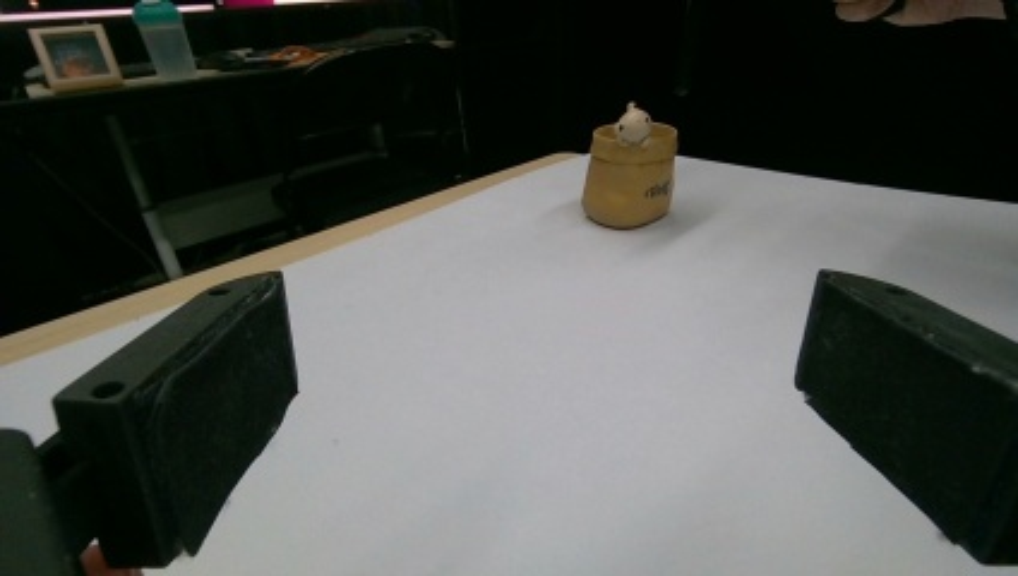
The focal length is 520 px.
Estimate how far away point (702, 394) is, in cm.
27.6
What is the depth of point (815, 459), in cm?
23.4
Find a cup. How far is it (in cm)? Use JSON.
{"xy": [630, 171], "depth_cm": 44.4}
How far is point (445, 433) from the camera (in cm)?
26.3
